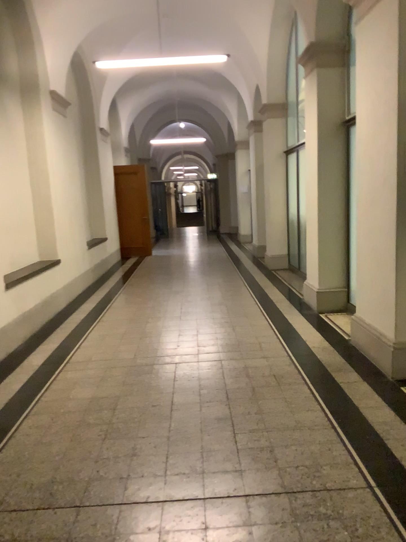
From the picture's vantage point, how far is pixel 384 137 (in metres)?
3.40

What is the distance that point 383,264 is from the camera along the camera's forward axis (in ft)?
11.7

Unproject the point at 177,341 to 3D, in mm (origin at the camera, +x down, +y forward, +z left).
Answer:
(717, 4508, 263)

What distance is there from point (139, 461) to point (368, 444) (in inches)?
50.4

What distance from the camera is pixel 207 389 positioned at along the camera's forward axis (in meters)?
3.37

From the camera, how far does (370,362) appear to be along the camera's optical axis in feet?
12.1

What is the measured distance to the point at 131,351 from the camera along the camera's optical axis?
4.28 m

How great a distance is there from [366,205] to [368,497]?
2340mm

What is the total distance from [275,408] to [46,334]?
2.84m

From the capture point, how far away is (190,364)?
3893 millimetres

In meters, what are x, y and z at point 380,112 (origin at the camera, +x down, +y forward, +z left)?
(-1.19, 3.39, -1.34)

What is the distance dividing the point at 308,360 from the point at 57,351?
7.78 feet

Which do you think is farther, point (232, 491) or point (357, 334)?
point (357, 334)

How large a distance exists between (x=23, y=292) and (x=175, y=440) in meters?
2.93

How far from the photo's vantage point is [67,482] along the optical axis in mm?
2344

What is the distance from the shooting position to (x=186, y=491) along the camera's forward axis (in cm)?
222

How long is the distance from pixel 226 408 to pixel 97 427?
0.86 metres

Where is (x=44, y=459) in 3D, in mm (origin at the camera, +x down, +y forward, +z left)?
(1084, 2564, 910)

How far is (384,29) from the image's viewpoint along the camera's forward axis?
10.5 feet
